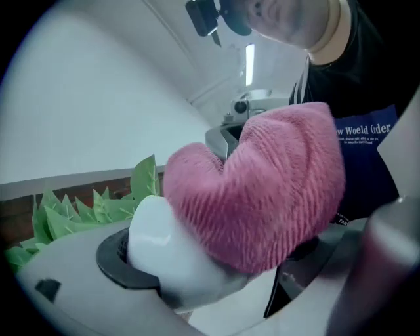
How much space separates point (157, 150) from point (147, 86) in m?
0.763

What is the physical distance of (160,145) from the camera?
540mm

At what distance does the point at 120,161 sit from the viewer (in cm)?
27.0

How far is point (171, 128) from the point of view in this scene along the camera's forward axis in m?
0.775

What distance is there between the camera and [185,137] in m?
0.964

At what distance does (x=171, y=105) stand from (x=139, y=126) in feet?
2.538

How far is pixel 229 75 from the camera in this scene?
5.073 ft

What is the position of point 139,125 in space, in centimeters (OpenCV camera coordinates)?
(-39.4, -22.6, 43.3)

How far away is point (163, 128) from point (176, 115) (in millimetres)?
458

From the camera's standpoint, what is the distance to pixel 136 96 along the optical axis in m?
0.492

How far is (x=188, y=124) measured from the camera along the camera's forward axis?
1.256 meters

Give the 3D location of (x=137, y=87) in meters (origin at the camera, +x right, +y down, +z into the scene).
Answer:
(-0.585, -0.616, 0.527)

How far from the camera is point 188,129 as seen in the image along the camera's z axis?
1.150 m

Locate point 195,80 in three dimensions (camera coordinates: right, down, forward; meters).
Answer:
(-0.364, -1.773, 1.641)

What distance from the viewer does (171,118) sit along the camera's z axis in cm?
86.3
